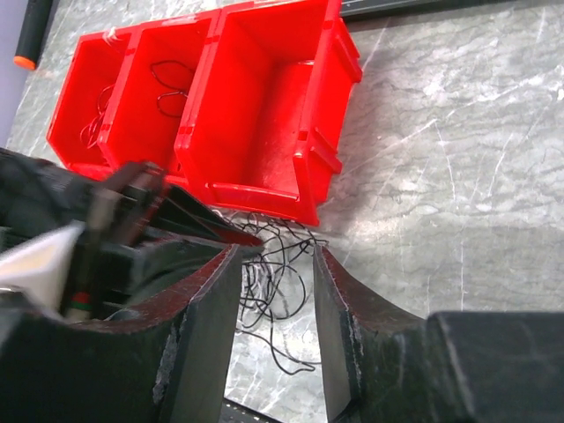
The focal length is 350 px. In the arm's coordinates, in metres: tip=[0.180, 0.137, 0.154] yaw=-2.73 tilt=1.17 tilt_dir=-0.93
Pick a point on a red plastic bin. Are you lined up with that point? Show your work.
Red plastic bin: pixel (257, 141)
Spot straight below the gripper: (374, 270)
Offset right in the picture ≈ -0.115 m
Offset up in the picture ≈ 0.135 m
Picture right, in the arm's axes = (cos(yaw), sin(yaw)) = (cos(-2.73), sin(-2.73)) = (-0.916, -0.400)
Picture up, in the arm's axes = (-sin(yaw), cos(yaw)) = (0.400, -0.916)
Move = offset right × picture right + offset up × picture up = -0.115 × (-0.916, -0.400) + 0.135 × (0.400, -0.916) = (0.159, -0.078) m
New position = tip + move = (0.180, 0.137) + (0.159, -0.078) = (0.339, 0.059) m
Distance to move = √(0.159² + (-0.078)²) = 0.177 m
Lined up (within 0.02 m)? 0.177 ≥ 0.02, so no
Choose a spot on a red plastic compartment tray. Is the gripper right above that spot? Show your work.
Red plastic compartment tray: pixel (267, 72)
Spot straight below the gripper: (374, 270)
Offset right in the picture ≈ -0.101 m
Offset up in the picture ≈ 0.210 m
Picture right, in the arm's axes = (cos(yaw), sin(yaw)) = (cos(-2.73), sin(-2.73)) = (-0.916, -0.400)
Picture up, in the arm's axes = (-sin(yaw), cos(yaw)) = (0.400, -0.916)
Move = offset right × picture right + offset up × picture up = -0.101 × (-0.916, -0.400) + 0.210 × (0.400, -0.916) = (0.177, -0.152) m
New position = tip + move = (0.180, 0.137) + (0.177, -0.152) = (0.357, -0.015) m
Distance to move = √(0.177² + (-0.152)²) = 0.233 m
Lined up (within 0.02 m)? 0.233 ≥ 0.02, so no
